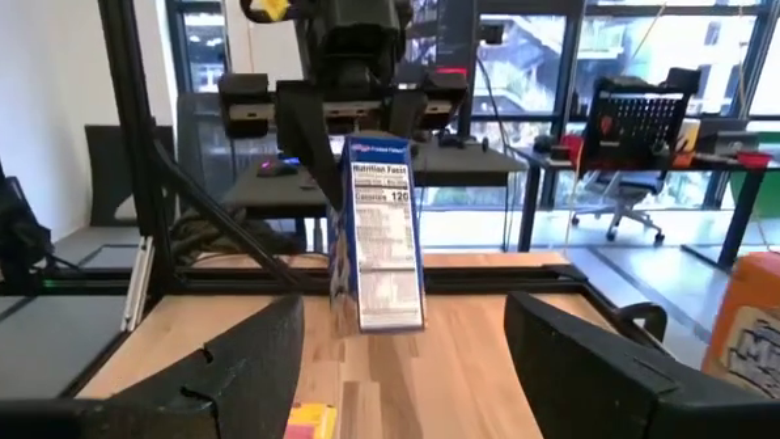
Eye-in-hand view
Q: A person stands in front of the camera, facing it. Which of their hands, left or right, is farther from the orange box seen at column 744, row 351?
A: right
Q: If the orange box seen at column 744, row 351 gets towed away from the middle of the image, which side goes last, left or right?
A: left
